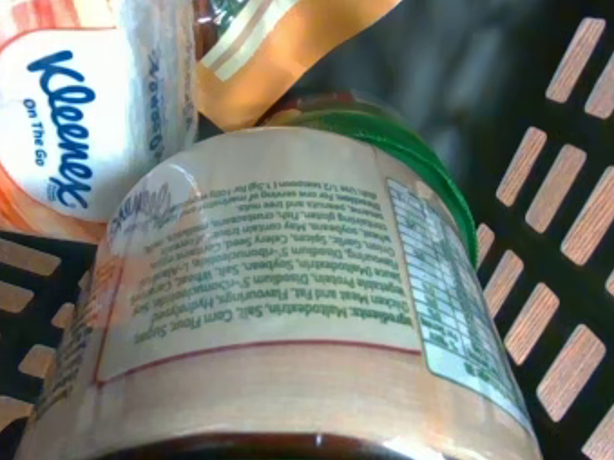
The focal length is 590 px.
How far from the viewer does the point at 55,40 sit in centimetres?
10.2

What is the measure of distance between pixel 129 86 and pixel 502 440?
85 millimetres

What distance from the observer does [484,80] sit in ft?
0.689

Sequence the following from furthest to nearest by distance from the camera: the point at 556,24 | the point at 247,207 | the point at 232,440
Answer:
the point at 556,24 → the point at 247,207 → the point at 232,440

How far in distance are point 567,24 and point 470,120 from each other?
4.4 cm

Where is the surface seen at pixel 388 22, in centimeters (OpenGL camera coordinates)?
(2.8, 7.2, -20.5)

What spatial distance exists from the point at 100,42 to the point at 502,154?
153 millimetres

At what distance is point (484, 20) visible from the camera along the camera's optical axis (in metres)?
0.203

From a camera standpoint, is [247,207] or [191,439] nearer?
[191,439]

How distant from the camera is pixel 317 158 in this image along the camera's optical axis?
90 mm

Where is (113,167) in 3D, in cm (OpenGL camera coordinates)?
(-3.7, 1.2, -11.3)

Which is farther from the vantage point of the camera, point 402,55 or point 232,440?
point 402,55

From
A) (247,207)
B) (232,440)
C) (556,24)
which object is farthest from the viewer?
(556,24)

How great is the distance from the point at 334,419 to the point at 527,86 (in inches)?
6.98

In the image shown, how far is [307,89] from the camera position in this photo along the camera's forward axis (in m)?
0.210

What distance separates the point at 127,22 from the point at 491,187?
152mm

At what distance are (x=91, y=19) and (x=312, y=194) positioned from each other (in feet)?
0.170

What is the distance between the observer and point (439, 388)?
6.7 centimetres

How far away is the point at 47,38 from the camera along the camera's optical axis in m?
0.102

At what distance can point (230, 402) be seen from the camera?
2.40 inches

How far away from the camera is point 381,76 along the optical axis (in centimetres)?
21.1

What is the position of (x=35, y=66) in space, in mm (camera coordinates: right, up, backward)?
(-48, 29, -103)
